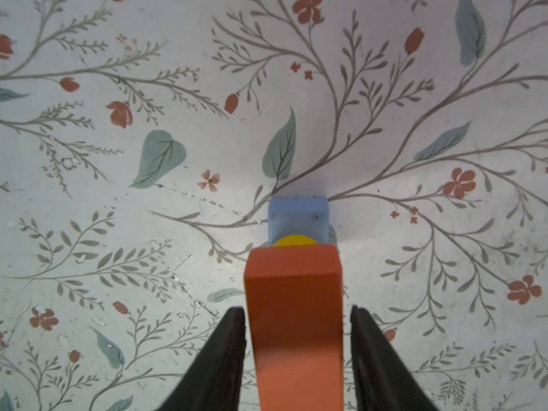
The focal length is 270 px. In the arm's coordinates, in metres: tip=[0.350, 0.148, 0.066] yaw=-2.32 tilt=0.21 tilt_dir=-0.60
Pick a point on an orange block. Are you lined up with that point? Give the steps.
Orange block: at (292, 277)
Spot straight below the gripper: (294, 324)
Offset right in the image ≈ 0.000 m
Offset up in the image ≈ 0.025 m
Image right, in the arm's axes = (cos(yaw), sin(yaw)) = (cos(-2.32), sin(-2.32)) = (-0.681, -0.732)
Image up, in the arm's axes = (-sin(yaw), cos(yaw)) = (0.732, -0.681)
Move = offset right × image right + offset up × image up = 0.000 × (-0.681, -0.732) + 0.025 × (0.732, -0.681) = (0.018, -0.017) m
New position = tip + move = (0.350, 0.148) + (0.018, -0.017) = (0.368, 0.131) m
Length of the move = √(0.018² + (-0.017)²) = 0.025 m
Lined up (within 0.02 m)? 0.025 ≥ 0.02, so no
